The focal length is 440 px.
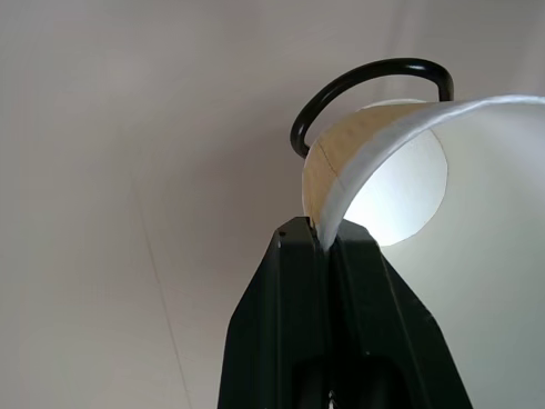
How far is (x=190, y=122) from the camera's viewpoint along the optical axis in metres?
0.32

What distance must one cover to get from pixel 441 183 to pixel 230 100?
17.7 cm

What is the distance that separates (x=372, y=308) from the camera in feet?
0.21

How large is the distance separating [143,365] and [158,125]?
0.18 meters

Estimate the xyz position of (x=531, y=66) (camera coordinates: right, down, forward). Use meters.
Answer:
(0.143, -0.077, 0.239)

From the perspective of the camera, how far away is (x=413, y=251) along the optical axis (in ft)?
0.55

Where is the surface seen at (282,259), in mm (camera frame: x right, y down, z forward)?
(2, 9, 73)

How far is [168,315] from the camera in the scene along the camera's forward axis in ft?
1.04

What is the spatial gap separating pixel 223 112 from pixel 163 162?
61 mm

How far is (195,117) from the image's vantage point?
315 millimetres

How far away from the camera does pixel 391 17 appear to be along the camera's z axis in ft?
0.88

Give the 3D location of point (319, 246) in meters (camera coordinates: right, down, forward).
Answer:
(0.008, 0.007, 0.078)

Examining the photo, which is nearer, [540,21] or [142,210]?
[540,21]

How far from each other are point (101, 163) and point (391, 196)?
0.26m

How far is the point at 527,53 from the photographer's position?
240 millimetres

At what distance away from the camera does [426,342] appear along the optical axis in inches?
2.48

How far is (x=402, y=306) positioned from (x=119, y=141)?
0.32 metres

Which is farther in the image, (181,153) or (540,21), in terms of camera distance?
(181,153)

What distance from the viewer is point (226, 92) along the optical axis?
11.98 inches
